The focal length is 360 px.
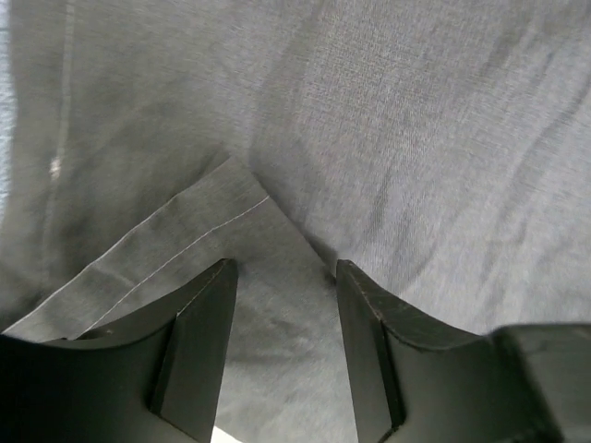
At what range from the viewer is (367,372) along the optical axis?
0.09 meters

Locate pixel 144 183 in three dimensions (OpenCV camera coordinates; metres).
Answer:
(-0.060, -0.017, 0.141)

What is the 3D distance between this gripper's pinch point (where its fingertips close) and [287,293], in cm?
1.6

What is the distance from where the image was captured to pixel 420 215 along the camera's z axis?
15.3 centimetres

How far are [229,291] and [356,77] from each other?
0.09 meters

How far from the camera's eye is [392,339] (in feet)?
0.23

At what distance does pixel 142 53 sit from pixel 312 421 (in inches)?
7.23

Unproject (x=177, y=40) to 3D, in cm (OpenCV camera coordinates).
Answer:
(-4.3, -6.7, 12.8)

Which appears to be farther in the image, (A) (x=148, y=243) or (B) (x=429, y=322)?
(A) (x=148, y=243)

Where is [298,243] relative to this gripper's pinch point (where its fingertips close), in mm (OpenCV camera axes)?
(6, -9, 2)

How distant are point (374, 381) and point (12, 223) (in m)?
0.15

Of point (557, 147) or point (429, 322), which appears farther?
point (557, 147)

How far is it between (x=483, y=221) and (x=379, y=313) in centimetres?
9.4

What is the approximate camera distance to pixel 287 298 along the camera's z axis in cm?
15.9

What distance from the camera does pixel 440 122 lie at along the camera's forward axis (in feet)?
0.46

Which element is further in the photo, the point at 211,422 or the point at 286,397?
the point at 286,397

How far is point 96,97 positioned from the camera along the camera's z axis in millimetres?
132

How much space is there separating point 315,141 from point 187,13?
6.4 cm

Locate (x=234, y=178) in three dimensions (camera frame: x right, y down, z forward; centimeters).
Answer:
(-2.5, -1.9, 14.1)

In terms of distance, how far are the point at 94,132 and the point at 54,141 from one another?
16mm

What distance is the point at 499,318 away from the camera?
17.1 centimetres

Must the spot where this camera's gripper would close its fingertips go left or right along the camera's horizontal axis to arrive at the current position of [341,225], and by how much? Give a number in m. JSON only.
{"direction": "right", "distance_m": 0.024}

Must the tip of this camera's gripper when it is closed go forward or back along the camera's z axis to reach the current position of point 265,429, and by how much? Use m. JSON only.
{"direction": "forward", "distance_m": 0.036}

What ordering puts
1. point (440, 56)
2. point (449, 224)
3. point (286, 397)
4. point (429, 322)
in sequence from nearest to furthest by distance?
point (429, 322) → point (440, 56) → point (449, 224) → point (286, 397)

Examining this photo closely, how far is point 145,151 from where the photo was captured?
0.454 feet

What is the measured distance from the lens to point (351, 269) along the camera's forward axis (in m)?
0.13

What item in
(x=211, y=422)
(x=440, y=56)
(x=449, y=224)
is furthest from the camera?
(x=449, y=224)
